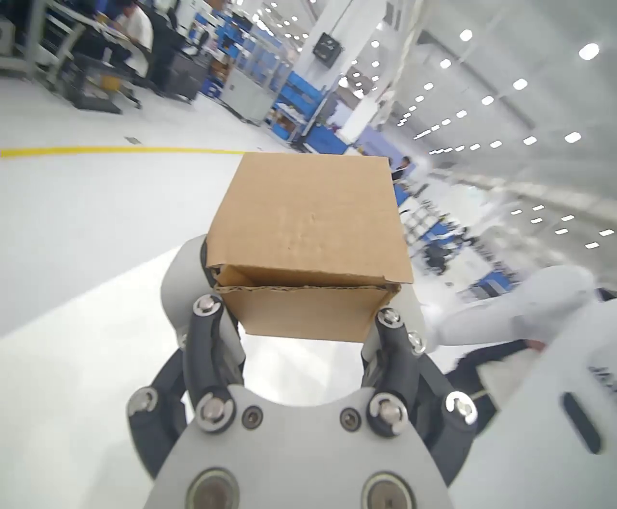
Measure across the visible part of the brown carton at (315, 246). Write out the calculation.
Actual span: about 7.8 cm
Edge pixels: (207, 242), (407, 251)
Span in pixels = sqrt((407 - 207)^2 + (251 - 242)^2) = 200 px
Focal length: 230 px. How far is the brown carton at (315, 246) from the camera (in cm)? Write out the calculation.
Distance from the camera = focal length * actual span / span in pixels = 230 * 7.8 / 200 = 9.0 cm
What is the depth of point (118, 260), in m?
1.252
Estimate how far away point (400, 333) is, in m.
0.086
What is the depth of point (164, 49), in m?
3.038
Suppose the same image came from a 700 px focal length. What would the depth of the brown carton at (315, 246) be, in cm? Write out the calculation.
Distance from the camera = focal length * actual span / span in pixels = 700 * 7.8 / 200 = 27.3 cm
